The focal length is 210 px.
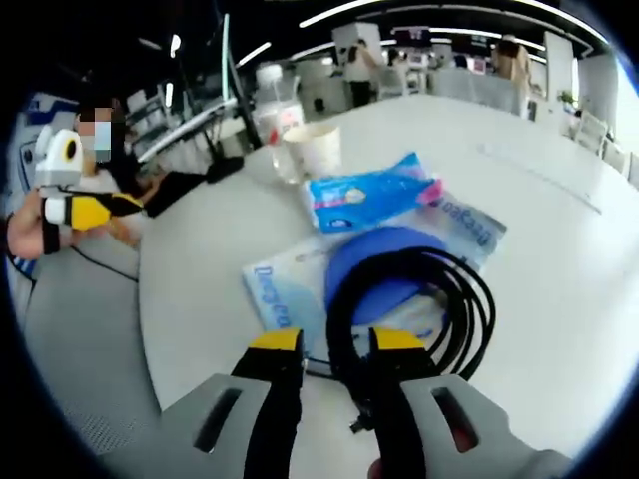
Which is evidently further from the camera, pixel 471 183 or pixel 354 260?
pixel 471 183

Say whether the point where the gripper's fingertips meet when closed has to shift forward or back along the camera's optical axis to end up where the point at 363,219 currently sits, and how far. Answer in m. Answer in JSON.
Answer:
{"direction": "forward", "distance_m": 0.053}

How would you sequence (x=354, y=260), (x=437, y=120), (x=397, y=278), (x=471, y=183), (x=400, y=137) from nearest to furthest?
(x=397, y=278), (x=354, y=260), (x=471, y=183), (x=400, y=137), (x=437, y=120)

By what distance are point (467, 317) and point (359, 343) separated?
0.073 metres

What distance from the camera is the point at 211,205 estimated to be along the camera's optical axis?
32.2 cm

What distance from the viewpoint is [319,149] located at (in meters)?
0.213

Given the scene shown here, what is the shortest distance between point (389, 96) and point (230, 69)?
2588mm

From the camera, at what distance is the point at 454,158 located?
11.01 inches

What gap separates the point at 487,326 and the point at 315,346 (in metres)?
0.114

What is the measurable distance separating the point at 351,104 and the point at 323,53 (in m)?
1.472

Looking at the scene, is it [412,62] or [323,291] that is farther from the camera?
[412,62]

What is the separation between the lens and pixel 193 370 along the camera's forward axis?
123 mm

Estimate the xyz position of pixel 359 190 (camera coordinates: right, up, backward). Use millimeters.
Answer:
(32, 44, -206)

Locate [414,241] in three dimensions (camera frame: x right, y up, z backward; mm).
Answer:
(72, -6, -165)

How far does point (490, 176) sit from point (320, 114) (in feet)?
12.968

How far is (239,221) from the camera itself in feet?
0.864

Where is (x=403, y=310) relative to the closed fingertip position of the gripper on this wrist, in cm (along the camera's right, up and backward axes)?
(4.1, 0.2, -0.6)

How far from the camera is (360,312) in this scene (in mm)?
136

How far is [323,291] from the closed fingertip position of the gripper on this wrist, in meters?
0.037

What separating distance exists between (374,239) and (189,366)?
198mm

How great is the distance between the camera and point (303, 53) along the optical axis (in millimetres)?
3028

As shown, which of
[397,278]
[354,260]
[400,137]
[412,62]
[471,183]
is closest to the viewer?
[397,278]

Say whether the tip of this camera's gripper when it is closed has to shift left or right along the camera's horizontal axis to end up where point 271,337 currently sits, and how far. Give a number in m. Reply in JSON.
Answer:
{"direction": "left", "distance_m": 0.039}

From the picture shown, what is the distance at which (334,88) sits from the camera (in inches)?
127.89

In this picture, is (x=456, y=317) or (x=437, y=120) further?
(x=437, y=120)

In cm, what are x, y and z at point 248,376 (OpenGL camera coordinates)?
(-3.0, -5.3, -6.2)

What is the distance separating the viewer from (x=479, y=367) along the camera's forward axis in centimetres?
9.0
